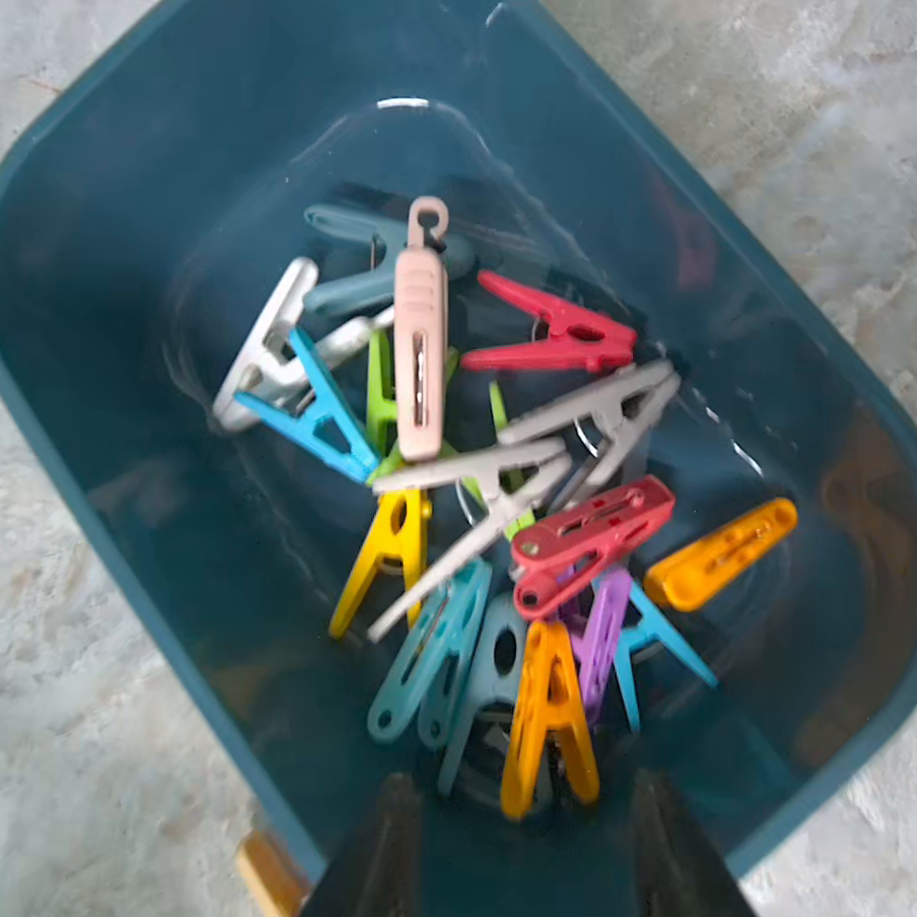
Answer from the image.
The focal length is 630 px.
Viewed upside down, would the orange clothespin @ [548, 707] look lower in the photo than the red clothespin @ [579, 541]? no
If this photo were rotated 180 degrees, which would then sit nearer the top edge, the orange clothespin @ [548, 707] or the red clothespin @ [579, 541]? the orange clothespin
